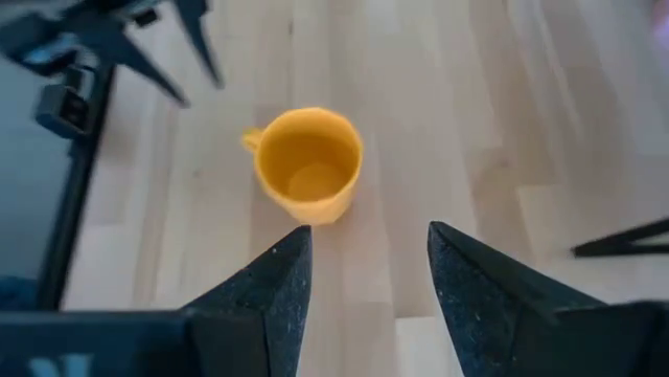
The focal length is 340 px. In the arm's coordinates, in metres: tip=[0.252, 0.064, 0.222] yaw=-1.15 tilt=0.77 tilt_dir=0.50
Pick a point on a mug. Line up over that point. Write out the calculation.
Mug: at (308, 165)
Where the gripper would land: (363, 306)
Error right in the image ≈ -0.055 m
Error up in the image ≈ 0.146 m
Image right, in the arm's axes = (cos(yaw), sin(yaw)) = (cos(-1.15), sin(-1.15)) = (0.408, -0.913)
Image up, in the arm's axes = (-sin(yaw), cos(yaw)) = (0.913, 0.408)
Move = error right × image right + error up × image up = -0.055 × (0.408, -0.913) + 0.146 × (0.913, 0.408) = (0.111, 0.110) m
Target = tip + move = (0.252, 0.064) + (0.111, 0.110) = (0.363, 0.174) m
Length of the move = √(0.111² + 0.110²) = 0.156 m
Lined up already (within 0.02 m)? 0.156 ≥ 0.02, so no
